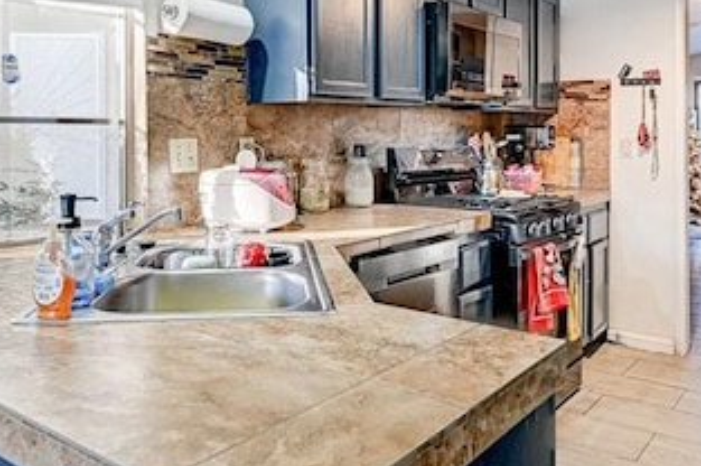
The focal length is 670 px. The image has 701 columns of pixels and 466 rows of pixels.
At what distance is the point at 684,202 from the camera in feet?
12.8

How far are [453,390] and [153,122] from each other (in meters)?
1.66

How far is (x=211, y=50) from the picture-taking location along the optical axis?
2422 mm

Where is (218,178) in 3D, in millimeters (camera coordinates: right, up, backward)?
(-461, 200, -2344)

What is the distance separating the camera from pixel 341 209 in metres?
3.07

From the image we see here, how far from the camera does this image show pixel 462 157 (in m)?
3.92

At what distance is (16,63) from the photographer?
6.49 feet

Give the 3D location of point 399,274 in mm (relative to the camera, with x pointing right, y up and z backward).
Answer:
(178, -137, -2436)

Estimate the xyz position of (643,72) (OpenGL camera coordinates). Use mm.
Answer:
(1772, 970, -3913)

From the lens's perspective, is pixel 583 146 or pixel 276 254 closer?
pixel 276 254

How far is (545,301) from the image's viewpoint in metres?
3.07

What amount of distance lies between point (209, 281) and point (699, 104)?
1048cm

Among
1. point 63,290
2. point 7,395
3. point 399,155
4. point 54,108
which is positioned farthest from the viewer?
point 399,155

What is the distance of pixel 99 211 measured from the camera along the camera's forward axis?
2226 mm

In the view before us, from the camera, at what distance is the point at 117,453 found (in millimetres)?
768

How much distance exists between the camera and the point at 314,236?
7.48 feet

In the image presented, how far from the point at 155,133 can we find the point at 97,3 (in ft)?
1.52

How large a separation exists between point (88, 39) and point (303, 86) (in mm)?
764

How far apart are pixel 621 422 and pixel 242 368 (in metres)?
2.53

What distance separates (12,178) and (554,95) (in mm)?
3223

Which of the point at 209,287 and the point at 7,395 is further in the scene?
the point at 209,287

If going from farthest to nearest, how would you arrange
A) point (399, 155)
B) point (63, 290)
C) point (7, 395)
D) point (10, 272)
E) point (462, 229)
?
point (399, 155) → point (462, 229) → point (10, 272) → point (63, 290) → point (7, 395)

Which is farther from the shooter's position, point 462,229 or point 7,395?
point 462,229
